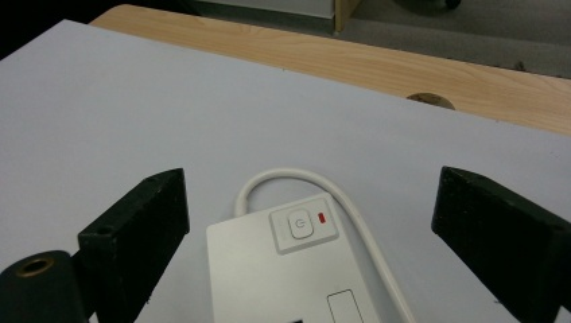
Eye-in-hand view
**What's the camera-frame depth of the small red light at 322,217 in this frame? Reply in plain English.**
The camera is 18.1 cm from the small red light at 322,217.

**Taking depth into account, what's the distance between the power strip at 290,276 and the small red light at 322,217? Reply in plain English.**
About 4.0 cm, straight-line.

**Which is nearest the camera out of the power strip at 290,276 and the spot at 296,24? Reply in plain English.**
The power strip at 290,276 is in front.

